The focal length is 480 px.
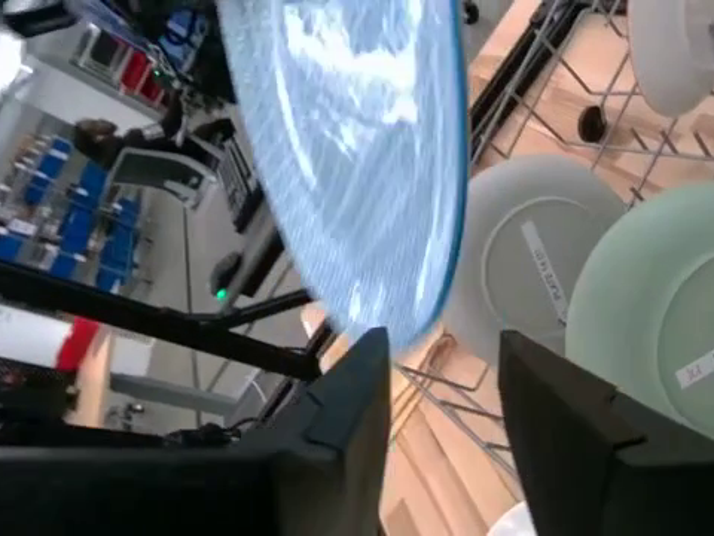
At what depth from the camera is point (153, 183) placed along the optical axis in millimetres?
3468

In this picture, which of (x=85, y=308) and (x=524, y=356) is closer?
(x=524, y=356)

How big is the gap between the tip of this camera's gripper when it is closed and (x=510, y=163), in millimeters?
327

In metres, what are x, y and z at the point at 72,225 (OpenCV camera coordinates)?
(-2.508, -0.376, 4.500)

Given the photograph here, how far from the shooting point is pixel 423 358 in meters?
0.656

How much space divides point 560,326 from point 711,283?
0.505 ft

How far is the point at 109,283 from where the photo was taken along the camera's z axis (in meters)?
4.323

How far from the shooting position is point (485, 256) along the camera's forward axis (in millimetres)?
397

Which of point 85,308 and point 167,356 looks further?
point 167,356

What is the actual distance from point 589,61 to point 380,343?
2.249 feet

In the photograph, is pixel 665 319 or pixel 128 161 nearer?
pixel 665 319

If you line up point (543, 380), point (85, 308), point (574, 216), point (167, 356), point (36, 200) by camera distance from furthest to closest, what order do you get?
point (36, 200)
point (167, 356)
point (85, 308)
point (574, 216)
point (543, 380)

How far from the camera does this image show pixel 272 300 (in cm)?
79.9

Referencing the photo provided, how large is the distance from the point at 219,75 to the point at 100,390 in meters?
1.690

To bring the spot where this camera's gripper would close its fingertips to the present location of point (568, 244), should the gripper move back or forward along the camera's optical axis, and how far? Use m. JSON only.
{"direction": "forward", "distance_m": 0.281}

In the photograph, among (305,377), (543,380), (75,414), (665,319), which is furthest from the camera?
(75,414)

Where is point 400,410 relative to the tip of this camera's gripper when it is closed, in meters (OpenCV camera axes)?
(0.042, 0.182, 0.569)

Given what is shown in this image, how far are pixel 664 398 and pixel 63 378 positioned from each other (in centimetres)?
241.5

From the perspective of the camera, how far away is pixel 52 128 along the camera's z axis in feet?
16.061

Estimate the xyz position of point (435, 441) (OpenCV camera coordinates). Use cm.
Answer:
(10.2, 22.3, 61.1)

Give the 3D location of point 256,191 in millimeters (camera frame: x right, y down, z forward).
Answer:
(-230, -179, 1151)

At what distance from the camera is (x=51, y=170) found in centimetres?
477.2

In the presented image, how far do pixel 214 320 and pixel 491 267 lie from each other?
0.501 meters

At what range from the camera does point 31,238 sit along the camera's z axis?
436.9 cm

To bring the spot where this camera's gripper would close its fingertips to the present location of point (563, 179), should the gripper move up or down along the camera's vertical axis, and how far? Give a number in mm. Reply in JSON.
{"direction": "up", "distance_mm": 93}

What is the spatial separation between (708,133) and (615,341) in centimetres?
33.3

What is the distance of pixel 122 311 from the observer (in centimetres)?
69.2
